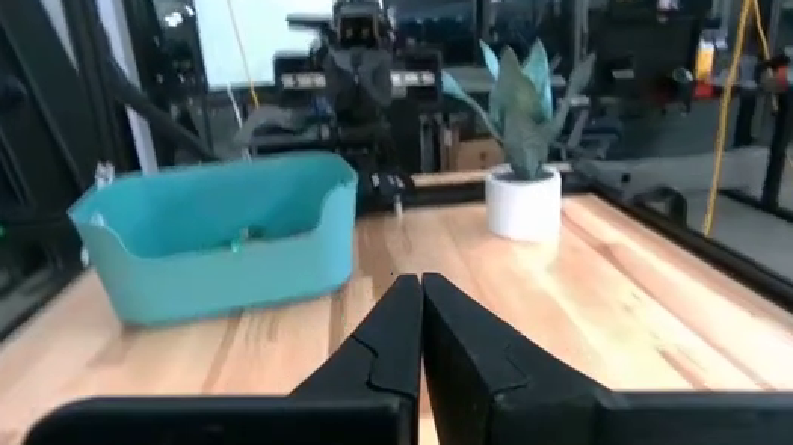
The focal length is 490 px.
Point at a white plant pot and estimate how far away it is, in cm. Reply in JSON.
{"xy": [524, 202], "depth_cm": 60.4}
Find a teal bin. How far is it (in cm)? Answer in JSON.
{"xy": [222, 237], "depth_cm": 61.8}
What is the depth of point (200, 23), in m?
2.91
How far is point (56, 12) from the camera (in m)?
2.81
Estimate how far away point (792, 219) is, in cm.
265.3
